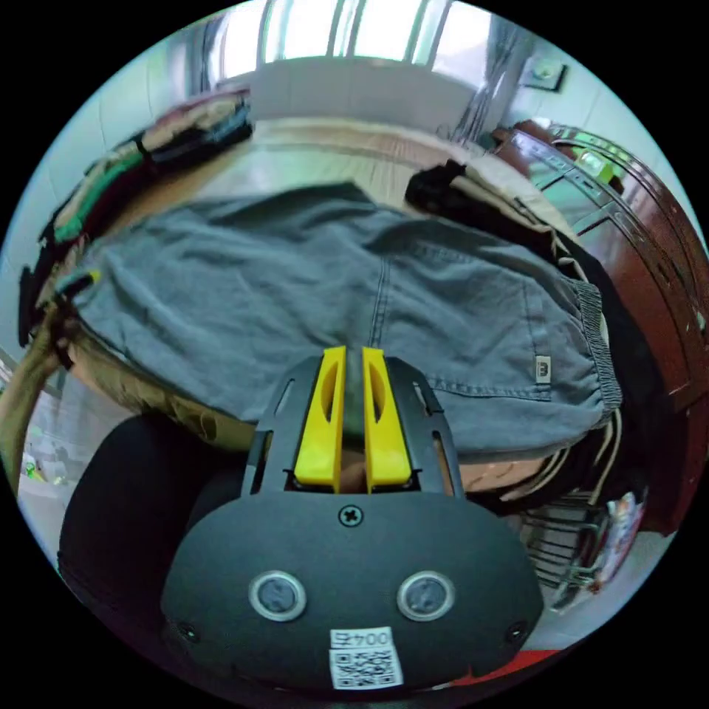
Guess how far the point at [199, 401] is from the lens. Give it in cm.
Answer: 16.2 cm.
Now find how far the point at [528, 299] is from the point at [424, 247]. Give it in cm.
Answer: 17.0 cm.
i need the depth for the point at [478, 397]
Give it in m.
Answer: 0.183 m.
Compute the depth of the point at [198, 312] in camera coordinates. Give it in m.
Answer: 0.203 m.
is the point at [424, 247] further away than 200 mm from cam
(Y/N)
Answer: Y.
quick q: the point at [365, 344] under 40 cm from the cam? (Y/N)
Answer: Y.
